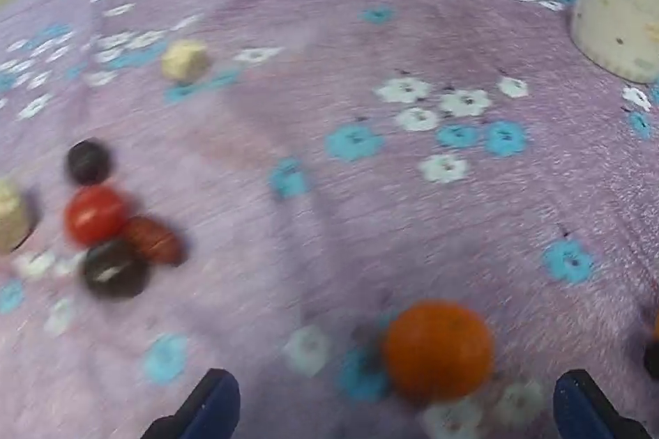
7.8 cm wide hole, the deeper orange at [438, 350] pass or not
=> Yes.
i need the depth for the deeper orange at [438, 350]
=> Its depth is about 127 mm.
